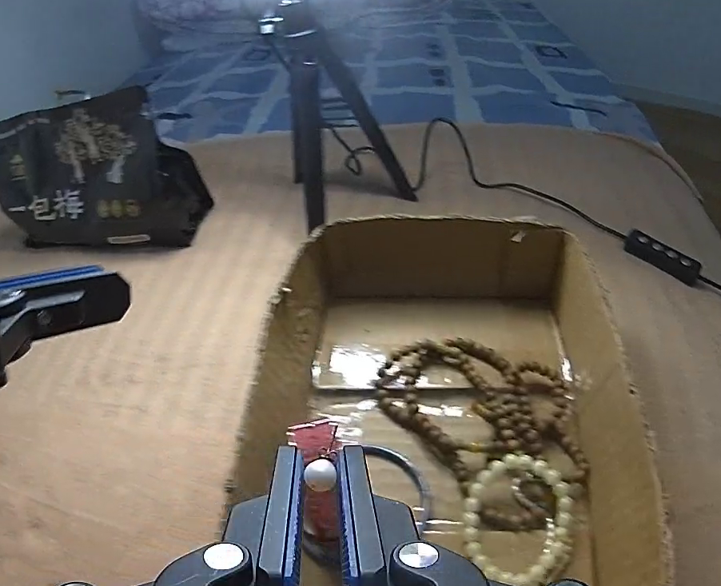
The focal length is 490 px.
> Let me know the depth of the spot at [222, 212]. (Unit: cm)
roughly 45 cm
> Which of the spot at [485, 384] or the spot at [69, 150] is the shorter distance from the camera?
the spot at [485, 384]
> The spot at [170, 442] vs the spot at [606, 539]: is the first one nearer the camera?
no
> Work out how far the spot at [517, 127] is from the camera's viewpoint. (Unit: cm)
roughly 54 cm
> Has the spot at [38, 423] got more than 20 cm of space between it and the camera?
yes
